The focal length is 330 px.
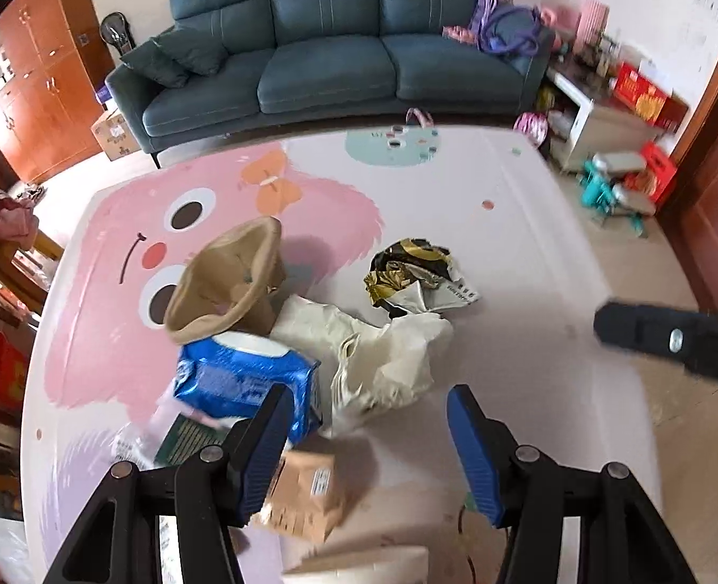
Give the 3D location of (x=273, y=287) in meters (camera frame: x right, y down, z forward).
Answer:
(-0.072, -0.004, 0.270)

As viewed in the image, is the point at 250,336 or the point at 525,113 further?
the point at 525,113

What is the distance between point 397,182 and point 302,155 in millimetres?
126

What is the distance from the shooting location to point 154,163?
151.6cm

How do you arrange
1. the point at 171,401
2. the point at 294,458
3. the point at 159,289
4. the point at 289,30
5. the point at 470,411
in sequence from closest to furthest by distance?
the point at 470,411 < the point at 294,458 < the point at 171,401 < the point at 159,289 < the point at 289,30

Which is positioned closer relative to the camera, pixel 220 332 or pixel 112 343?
pixel 220 332

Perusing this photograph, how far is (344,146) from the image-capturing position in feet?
1.24

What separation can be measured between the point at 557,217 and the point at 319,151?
289 millimetres

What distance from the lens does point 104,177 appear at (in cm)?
161.2

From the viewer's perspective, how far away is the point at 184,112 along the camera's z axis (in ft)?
3.95

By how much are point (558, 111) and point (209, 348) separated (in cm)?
193.5

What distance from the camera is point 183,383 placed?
18.9cm

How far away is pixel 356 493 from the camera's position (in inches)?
7.65

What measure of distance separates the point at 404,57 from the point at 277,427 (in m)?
1.54

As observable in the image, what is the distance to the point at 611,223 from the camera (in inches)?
49.94

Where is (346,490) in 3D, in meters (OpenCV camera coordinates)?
(-0.010, 0.136, 0.196)

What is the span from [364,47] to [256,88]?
1.876ft

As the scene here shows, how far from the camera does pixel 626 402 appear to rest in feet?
0.67

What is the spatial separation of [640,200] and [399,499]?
177.1 centimetres

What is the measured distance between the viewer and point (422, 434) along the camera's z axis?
0.21 meters

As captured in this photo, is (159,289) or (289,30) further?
(289,30)

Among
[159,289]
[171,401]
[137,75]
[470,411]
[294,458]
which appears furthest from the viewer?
[137,75]

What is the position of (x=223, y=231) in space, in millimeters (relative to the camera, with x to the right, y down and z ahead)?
(-142, -64, 319)
